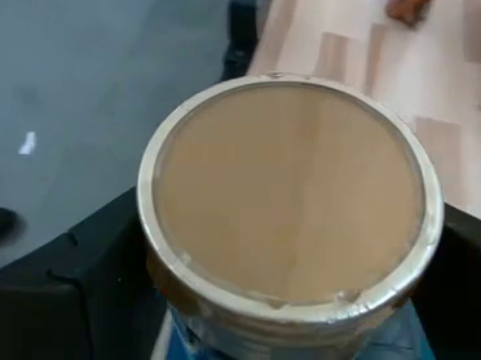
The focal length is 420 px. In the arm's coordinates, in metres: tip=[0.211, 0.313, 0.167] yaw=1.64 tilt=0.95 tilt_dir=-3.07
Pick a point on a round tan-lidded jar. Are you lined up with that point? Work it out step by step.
Round tan-lidded jar: at (292, 203)
Going straight down, the gripper lands at: (280, 200)
Offset right in the image ≈ -0.001 m
Offset up in the image ≈ -0.012 m
Image right, in the arm's axes = (cos(yaw), sin(yaw)) = (cos(1.64), sin(1.64)) = (-0.069, 0.998)
Image up, in the arm's axes = (-sin(yaw), cos(yaw)) = (-0.998, -0.069)
Move = offset right × image right + offset up × image up = -0.001 × (-0.069, 0.998) + (-0.012) × (-0.998, -0.069) = (0.012, 0.000) m
Target = tip + move = (0.211, 0.313) + (0.012, 0.000) = (0.223, 0.313) m
Length of the move = √(0.012² + 0.000²) = 0.012 m
Lined up (within 0.02 m)? 0.012 < 0.02, so yes
